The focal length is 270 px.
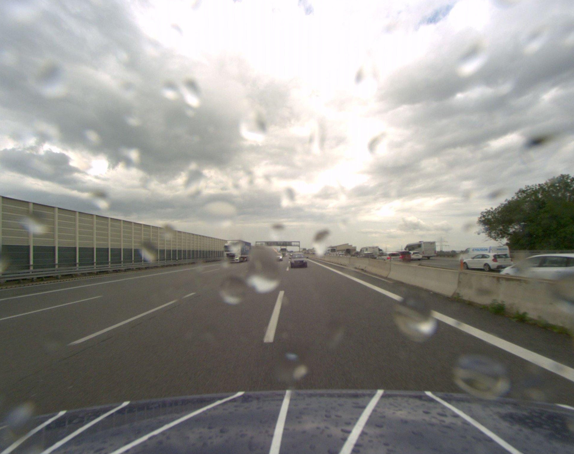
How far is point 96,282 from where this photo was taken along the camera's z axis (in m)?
18.0

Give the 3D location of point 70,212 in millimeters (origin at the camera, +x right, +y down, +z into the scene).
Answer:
(-17723, -1101, 22634)

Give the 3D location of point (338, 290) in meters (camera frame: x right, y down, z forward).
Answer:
(2.07, 2.58, 10.75)

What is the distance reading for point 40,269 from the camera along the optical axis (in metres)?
19.5

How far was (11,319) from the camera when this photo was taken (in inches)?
299

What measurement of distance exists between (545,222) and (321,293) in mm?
67778

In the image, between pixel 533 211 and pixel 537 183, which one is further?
pixel 537 183

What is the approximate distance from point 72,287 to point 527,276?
23254mm

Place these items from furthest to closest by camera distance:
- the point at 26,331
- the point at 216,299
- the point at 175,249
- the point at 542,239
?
the point at 542,239, the point at 175,249, the point at 216,299, the point at 26,331

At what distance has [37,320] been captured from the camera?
729 cm

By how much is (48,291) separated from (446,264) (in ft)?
112

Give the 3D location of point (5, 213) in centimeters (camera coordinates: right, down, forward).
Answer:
(-1783, -79, 1749)

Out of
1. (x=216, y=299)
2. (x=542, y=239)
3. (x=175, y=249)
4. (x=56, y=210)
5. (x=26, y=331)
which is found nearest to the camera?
(x=26, y=331)

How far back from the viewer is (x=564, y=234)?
165 feet

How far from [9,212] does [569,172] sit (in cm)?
9512

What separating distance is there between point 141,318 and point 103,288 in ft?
31.4

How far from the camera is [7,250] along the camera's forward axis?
17.4 m

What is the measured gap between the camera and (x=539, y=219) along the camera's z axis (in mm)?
54538

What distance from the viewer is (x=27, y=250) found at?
61.2 ft

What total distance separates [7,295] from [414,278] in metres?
19.0

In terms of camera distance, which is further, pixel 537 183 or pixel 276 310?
pixel 537 183

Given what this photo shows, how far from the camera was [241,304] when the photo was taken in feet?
28.2

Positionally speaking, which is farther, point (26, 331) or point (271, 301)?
point (271, 301)
